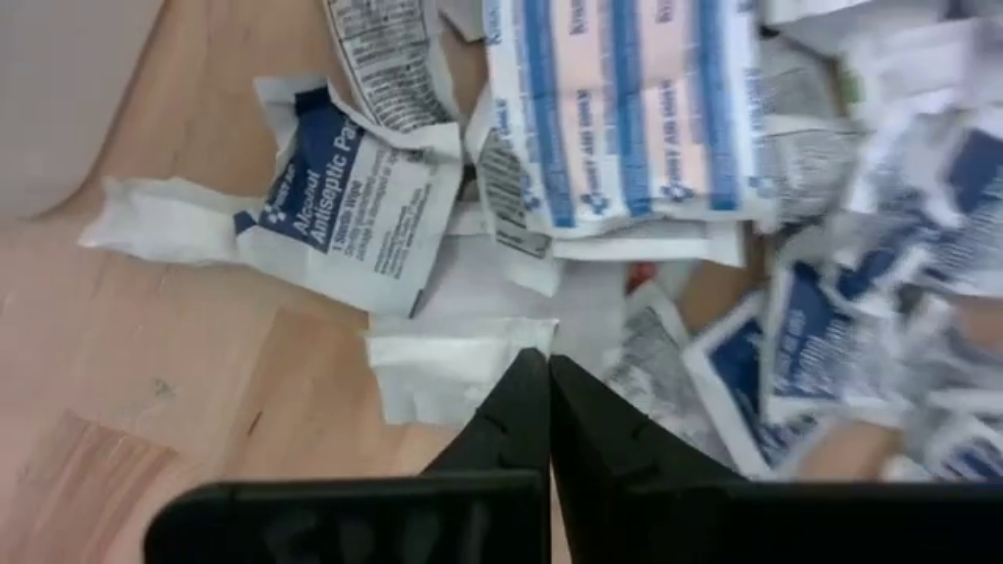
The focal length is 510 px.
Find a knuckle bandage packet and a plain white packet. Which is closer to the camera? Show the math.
Knuckle bandage packet: pixel (624, 77), depth ≈ 10.7 cm
Plain white packet: pixel (441, 361), depth ≈ 13.1 cm
Compare the depths: 10.7 < 13.1
Closer to the camera: knuckle bandage packet
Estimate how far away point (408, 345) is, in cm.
13.1
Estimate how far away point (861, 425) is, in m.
0.153
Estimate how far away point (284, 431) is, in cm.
13.7
